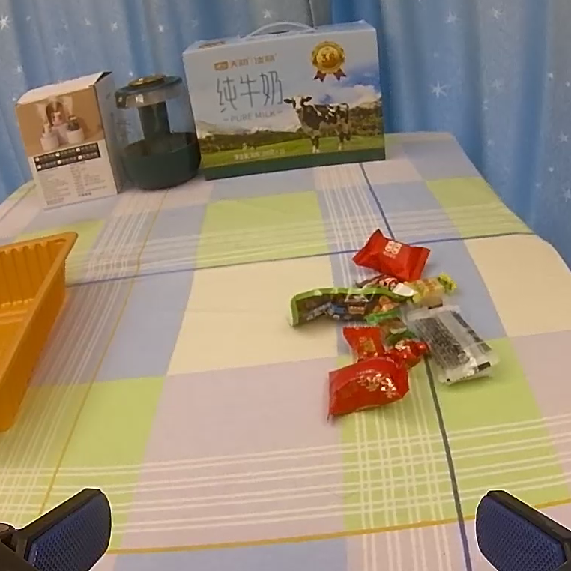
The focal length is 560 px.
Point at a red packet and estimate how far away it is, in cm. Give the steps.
Location: (397, 259)
Edge pixels: (363, 245), (423, 267)
Span in the image = sqrt((423 - 363)^2 + (267 - 245)^2) = 64 px
Physical span: about 6.4 cm
Depth = focal length * physical span / span in the image = 560 * 6.4 / 64 = 56.0 cm
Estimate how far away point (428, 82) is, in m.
0.888
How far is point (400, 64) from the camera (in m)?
0.856
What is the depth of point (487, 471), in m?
0.360
